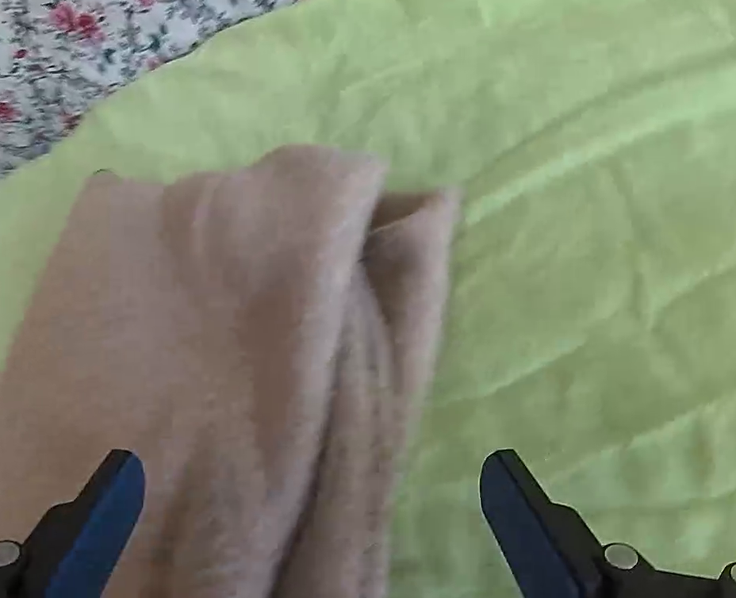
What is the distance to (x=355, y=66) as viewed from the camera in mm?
268

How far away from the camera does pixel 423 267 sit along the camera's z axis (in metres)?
0.179

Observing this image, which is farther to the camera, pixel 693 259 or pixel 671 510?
pixel 693 259

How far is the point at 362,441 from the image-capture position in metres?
0.144

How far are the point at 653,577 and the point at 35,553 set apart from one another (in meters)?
0.106

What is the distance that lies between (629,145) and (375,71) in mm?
149

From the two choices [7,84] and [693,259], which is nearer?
[693,259]

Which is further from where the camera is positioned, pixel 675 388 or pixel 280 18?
pixel 280 18

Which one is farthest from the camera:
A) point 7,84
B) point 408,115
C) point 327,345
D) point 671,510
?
point 7,84

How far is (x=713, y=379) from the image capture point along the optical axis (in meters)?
0.122

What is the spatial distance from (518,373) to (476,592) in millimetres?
72

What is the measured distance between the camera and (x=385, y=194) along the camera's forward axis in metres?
0.224

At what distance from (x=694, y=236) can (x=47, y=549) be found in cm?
20.2

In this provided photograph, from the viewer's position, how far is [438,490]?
0.492ft

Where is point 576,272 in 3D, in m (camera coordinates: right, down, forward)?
(0.076, -0.010, 0.165)

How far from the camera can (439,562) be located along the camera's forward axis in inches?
5.29

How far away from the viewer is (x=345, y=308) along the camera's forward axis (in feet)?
0.548

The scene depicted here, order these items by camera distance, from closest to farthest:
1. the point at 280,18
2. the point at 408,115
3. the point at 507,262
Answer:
the point at 507,262, the point at 408,115, the point at 280,18

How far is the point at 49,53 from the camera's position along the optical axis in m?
0.349

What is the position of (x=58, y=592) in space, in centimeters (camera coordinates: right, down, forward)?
(-4.9, 4.7, 5.6)

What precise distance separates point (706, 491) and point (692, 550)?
1.7cm

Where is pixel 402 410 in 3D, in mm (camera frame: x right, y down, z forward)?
(12, 36, 158)

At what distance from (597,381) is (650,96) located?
5.18 inches
